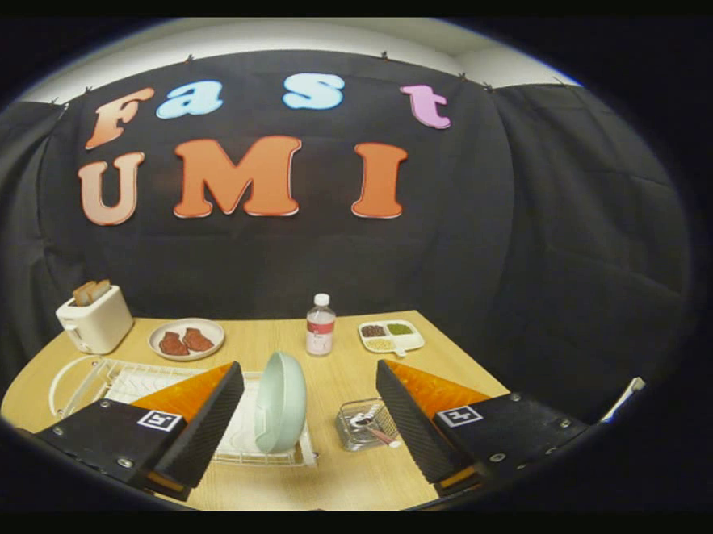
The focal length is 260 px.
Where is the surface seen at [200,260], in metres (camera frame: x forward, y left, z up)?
(0.668, 0.445, 0.026)

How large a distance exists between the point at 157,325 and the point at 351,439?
2.107 ft

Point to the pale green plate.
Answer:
[280,402]

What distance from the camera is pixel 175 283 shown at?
0.664 metres

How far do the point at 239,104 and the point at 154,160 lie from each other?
1.044 feet

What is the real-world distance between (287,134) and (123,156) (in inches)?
21.03

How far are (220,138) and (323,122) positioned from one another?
298mm

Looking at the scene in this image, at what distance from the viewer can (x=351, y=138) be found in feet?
2.259

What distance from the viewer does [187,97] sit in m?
0.513

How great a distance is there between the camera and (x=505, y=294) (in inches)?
36.11

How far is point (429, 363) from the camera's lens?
58.9cm

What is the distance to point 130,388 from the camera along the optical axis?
1.058ft

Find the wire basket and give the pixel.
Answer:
[366, 423]

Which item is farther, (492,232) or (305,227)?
(492,232)

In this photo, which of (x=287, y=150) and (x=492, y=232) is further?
(x=492, y=232)

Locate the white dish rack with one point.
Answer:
[132, 377]

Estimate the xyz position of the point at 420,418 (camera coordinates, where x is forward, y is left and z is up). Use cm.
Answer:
(8.5, -2.9, -6.6)

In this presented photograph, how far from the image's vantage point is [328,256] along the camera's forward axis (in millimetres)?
764

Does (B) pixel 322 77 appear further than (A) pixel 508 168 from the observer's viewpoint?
No

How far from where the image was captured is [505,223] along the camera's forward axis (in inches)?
34.52
